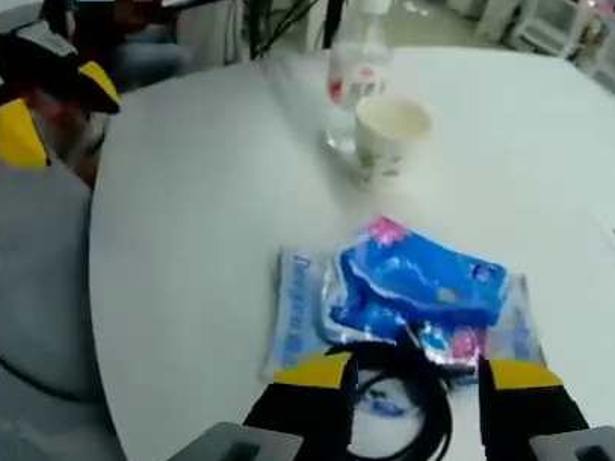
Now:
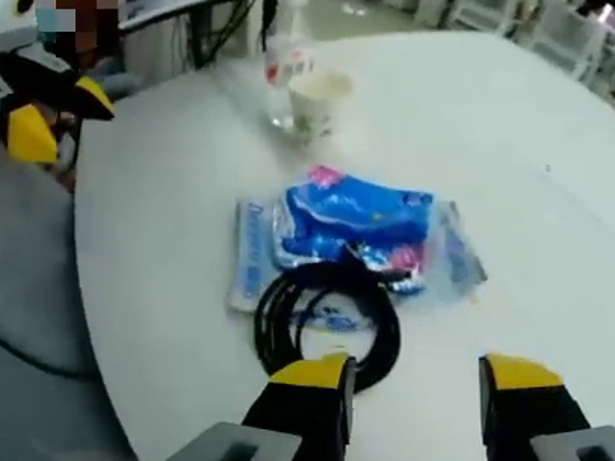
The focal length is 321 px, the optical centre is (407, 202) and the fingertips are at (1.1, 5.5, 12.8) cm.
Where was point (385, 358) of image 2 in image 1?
[428, 451]
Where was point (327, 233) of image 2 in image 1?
[384, 306]
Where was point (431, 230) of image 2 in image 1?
[501, 318]
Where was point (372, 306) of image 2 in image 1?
[423, 394]
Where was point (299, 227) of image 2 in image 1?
[353, 295]
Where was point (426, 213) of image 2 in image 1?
[499, 300]
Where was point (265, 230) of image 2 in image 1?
[311, 289]
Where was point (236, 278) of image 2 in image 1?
[273, 346]
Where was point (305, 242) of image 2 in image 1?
[358, 314]
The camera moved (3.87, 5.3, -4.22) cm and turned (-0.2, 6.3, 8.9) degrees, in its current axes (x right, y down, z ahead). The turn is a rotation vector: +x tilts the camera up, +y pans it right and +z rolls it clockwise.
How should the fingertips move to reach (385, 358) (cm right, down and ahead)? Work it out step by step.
Match in image 1: (428, 451)
Lens distortion: too large to triangulate
Estimated depth ~ 21.4 cm
Right of the camera ~ -1.6 cm
Down from the camera ~ 11.3 cm
From the fingertips = (right, down, depth) - fingertips = (-1.6, 11.3, 21.4) - (1.1, 5.5, 12.8) = (-2.7, 5.8, 8.6) cm
Would the fingertips close on that exact spot? no
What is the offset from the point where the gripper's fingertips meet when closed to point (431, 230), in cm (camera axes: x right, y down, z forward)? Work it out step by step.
Match in image 1: (501, 318)
Lens distortion: small
Corrected for the turn = (501, 318) rotated by (0.2, -6.3, -8.9) degrees = (480, 301)
Disparity in y = 301 - 230 = 71 px
Pixels from centre = 301 - 202 = 99 px
Depth = (focal length * move down - pixels from centre * move ahead) / disparity = (321 * 5.3 - 99 * (-4.22)) / 71 = (1701.3 - (-417.78)) / 71 = 2119.08 / 71 = 29.8 cm
Right of the camera = (x - centre x) * depth / focal length = (431 - 407) * 29.8 / 321 = 2.2 cm
Down from the camera = (y - centre y) * depth / focal length = (230 - 202) * 29.8 / 321 = 2.6 cm
From the fingertips = (right, down, depth) - fingertips = (2.2, 2.6, 29.8) - (1.1, 5.5, 12.8) = (1.1, -2.9, 17.0) cm
Would the fingertips close on that exact spot? no
